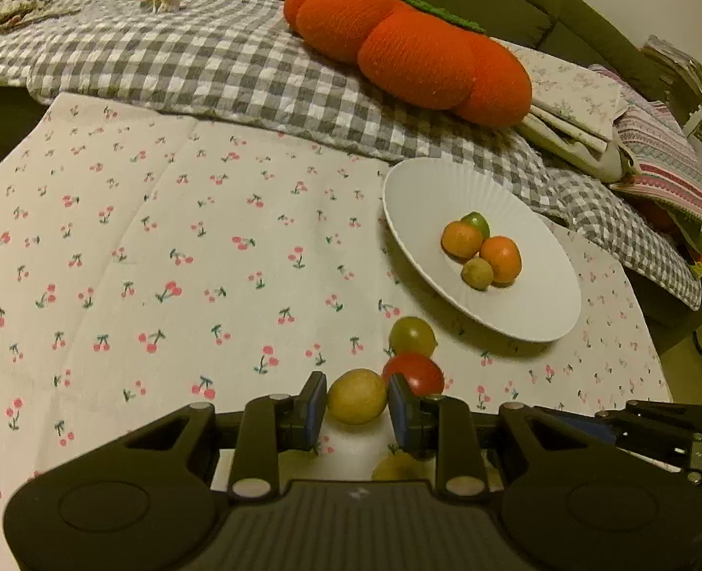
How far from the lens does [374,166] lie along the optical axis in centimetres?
36.4

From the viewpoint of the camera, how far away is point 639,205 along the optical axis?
1.873 feet

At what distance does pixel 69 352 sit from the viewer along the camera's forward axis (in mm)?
161

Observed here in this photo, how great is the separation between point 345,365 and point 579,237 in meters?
0.395

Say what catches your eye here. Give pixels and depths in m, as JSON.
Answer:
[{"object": "grey checked blanket", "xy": [168, 65], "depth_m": 0.299}, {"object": "big orange pumpkin cushion", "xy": [412, 55], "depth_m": 0.317}, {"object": "yellow fruit", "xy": [357, 396], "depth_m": 0.162}]

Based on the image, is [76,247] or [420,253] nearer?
[76,247]

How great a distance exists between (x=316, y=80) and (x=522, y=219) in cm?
27.1

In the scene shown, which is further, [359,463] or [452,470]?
[359,463]

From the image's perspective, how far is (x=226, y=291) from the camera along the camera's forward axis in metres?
0.226

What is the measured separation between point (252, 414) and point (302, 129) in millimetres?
321

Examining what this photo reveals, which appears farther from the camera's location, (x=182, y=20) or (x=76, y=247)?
(x=182, y=20)

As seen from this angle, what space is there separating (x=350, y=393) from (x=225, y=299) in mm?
108

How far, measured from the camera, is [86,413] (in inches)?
5.81

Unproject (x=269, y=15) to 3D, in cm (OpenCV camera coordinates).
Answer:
(-14.3, -46.7, 48.9)

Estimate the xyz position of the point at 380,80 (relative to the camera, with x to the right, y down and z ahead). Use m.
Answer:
(0.030, -0.218, 0.343)

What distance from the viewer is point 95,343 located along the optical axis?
0.172 meters

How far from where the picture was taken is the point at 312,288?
24.6 centimetres

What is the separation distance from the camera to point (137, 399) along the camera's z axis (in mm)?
165
